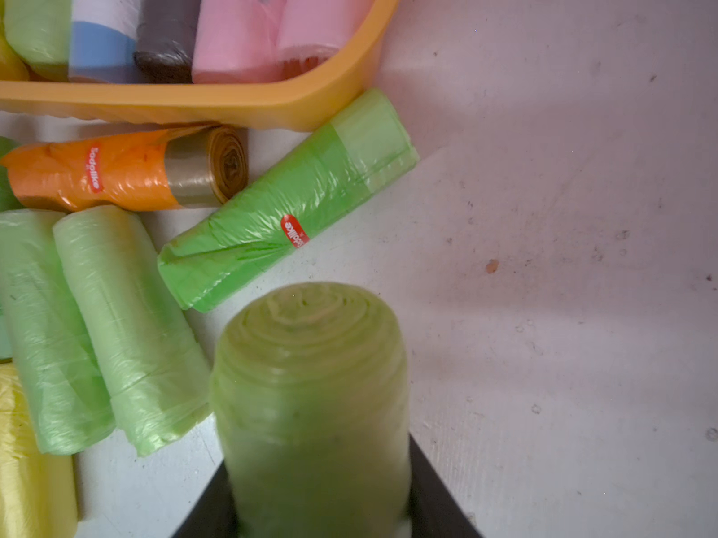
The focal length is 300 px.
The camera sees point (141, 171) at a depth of 161 mm.
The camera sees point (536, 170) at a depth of 184 mm.
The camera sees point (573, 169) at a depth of 182 mm.
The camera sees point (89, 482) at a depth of 212 mm.
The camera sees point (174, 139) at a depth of 157 mm.
